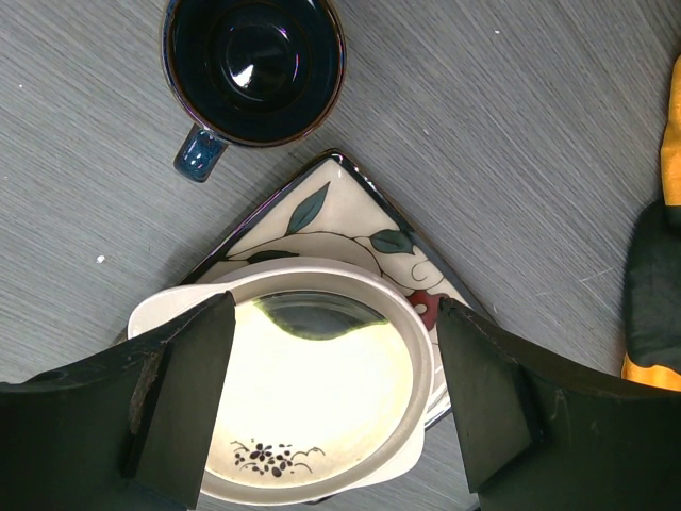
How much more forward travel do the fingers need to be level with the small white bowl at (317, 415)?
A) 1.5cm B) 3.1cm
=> A) 1.5cm
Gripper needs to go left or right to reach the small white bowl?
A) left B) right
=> A) left
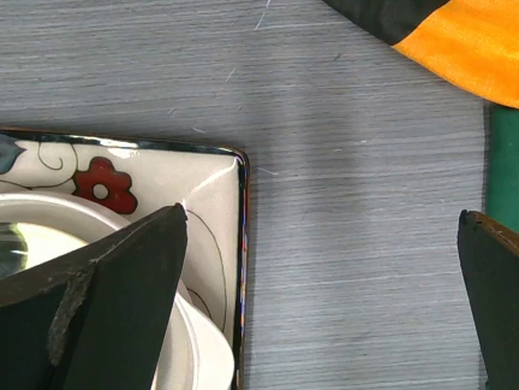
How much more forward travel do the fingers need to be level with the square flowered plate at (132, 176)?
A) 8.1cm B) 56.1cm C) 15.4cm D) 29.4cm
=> A) 8.1cm
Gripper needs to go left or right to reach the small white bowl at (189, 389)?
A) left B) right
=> A) left
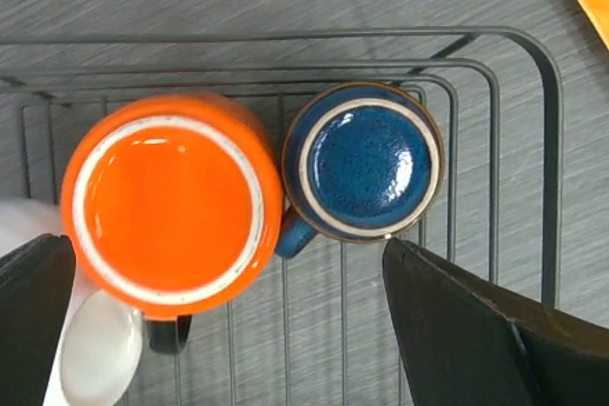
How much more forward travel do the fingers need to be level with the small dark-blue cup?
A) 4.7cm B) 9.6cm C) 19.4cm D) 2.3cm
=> A) 4.7cm
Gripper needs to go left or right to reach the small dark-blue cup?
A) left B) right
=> B) right
